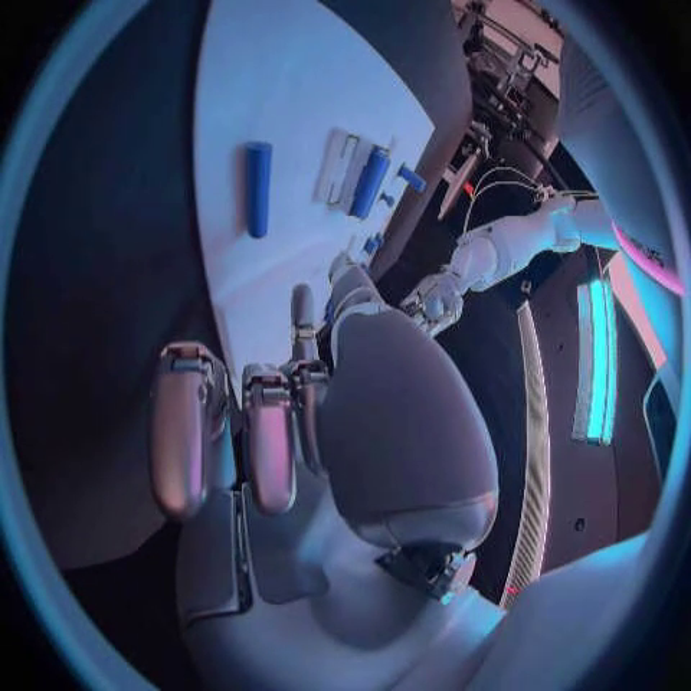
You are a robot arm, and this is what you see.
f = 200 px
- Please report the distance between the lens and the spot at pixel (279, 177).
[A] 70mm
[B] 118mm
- B
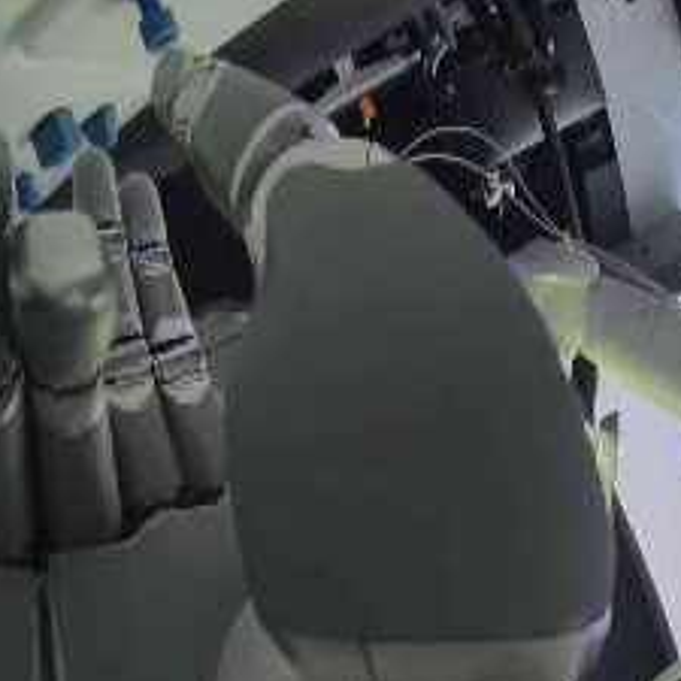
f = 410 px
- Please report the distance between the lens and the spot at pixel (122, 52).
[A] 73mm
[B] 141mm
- B
